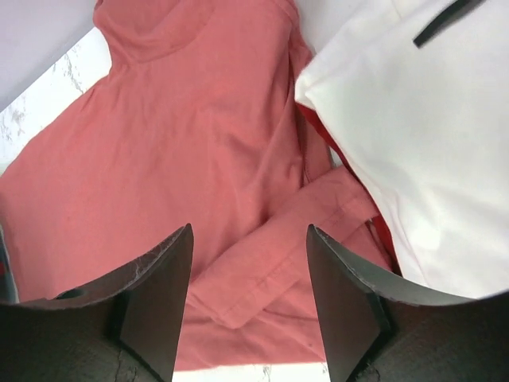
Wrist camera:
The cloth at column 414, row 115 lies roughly 5 inches from the fingertips.
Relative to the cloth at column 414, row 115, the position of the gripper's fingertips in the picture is lower.
